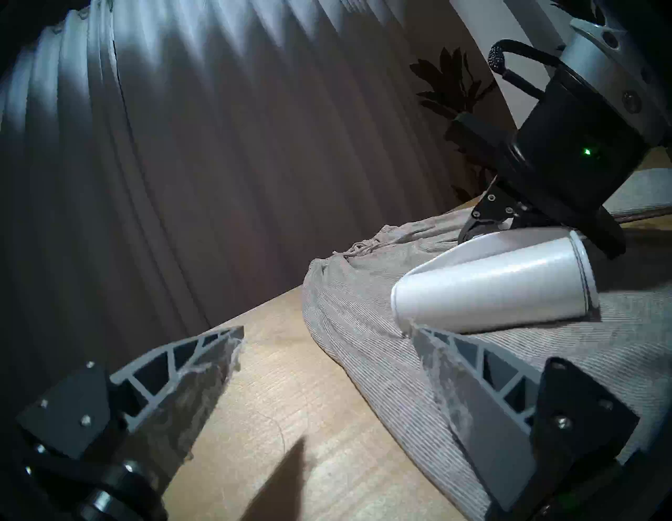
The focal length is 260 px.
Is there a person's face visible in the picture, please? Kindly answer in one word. No
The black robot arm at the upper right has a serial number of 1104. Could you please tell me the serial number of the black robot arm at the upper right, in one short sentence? The serial number of that robot arm is 1104.
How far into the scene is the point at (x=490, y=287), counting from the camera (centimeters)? Approximately 14.6 cm.
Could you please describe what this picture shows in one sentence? A robot gripper's two open fingers are in the foreground over a wooden table, while another robot arm reaches towards a white rolled object lying on a striped grey cloth, with a curtain behind.
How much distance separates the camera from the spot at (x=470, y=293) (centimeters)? The spot at (x=470, y=293) sits about 15.3 cm away.
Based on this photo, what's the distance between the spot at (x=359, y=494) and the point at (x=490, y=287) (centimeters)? Estimated: 12.7 cm.
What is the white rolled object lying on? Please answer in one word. Cloth
